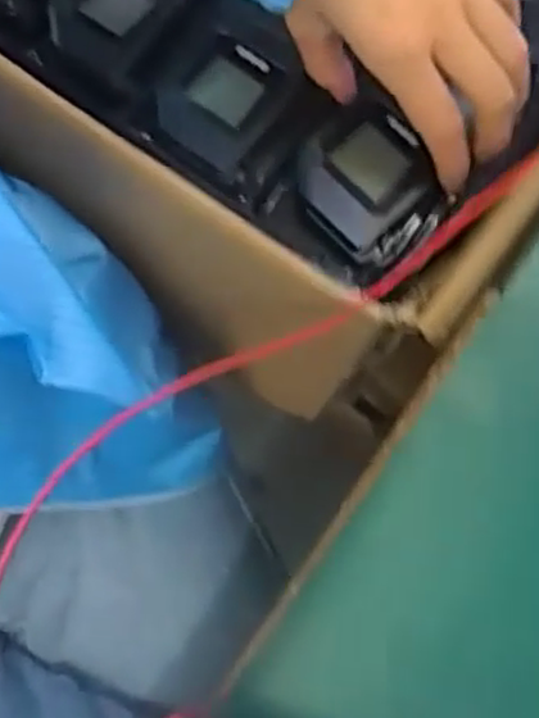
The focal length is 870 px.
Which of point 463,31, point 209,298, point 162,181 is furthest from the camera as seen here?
point 209,298

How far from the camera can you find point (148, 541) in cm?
45.3

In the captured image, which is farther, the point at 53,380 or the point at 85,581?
the point at 85,581

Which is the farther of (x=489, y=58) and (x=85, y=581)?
(x=85, y=581)

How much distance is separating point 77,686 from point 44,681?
0.02 metres

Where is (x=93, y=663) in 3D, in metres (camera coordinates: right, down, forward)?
(-0.090, 0.154, 0.457)

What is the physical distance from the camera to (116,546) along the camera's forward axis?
44.5cm

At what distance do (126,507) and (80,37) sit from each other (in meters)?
0.23

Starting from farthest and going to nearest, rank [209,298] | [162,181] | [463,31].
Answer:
[209,298]
[162,181]
[463,31]

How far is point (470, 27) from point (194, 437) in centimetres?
24.2

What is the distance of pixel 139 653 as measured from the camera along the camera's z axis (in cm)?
46.0

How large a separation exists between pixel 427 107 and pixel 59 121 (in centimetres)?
16.1

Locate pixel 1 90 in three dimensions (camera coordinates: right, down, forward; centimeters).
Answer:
(-12.3, -12.4, 38.6)

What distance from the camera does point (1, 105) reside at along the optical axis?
1.298 ft

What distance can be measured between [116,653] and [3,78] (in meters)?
0.29

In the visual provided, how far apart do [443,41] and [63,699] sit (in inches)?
14.04

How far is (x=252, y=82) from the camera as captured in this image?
40.5 centimetres

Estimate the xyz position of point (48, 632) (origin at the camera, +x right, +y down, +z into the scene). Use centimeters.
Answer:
(-11.2, 13.7, 44.9)

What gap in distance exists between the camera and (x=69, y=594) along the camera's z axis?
44.1 centimetres

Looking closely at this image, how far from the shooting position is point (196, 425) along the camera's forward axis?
1.504 feet

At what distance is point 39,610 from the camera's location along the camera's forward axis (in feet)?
1.45

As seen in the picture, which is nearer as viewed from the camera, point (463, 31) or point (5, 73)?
point (463, 31)

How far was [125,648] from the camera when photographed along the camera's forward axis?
0.46 meters
